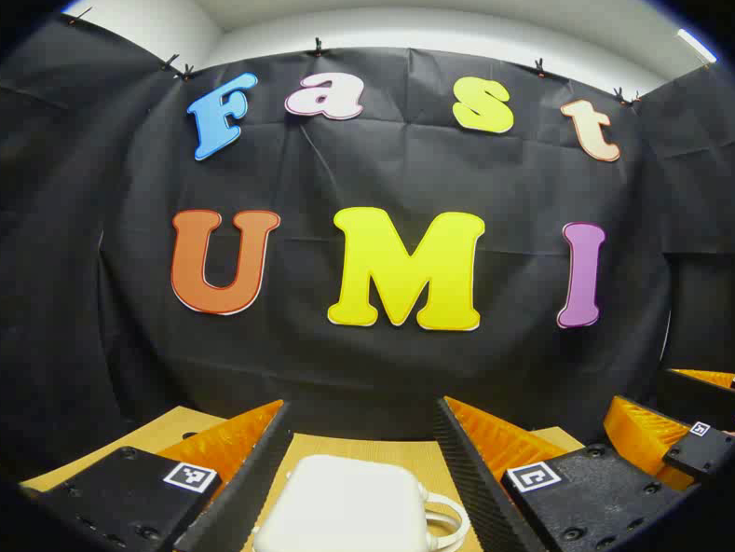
the surface at [194, 363] depth - 0.629 meters
the surface at [523, 169] distance to camera - 0.661 meters
distance the surface at [366, 288] to the surface at [616, 196] - 0.799 meters
the surface at [366, 288] depth (from camera) - 0.632 meters
distance from camera to the surface at [232, 124] - 0.687 meters
the surface at [616, 196] depth estimate - 0.615 meters
